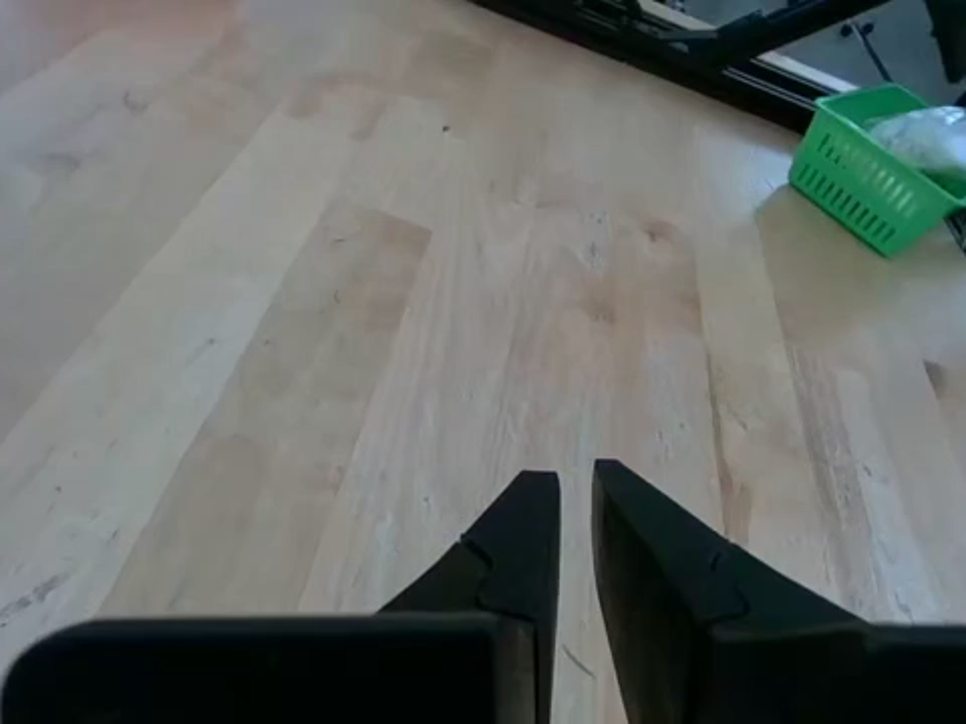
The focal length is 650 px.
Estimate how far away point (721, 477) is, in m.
0.263
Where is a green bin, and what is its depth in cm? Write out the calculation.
Position in the image: (862, 184)
Edge pixels: (821, 99), (930, 228)
Apparent span = √((930 − 821)² + (228 − 99)²) = 169 px
Actual span ≈ 10.7 cm
Depth = focal length × actual span / apparent span = 650 × 10.7 / 169 = 41.2 cm
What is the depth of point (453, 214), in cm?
31.7
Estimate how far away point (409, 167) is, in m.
0.330
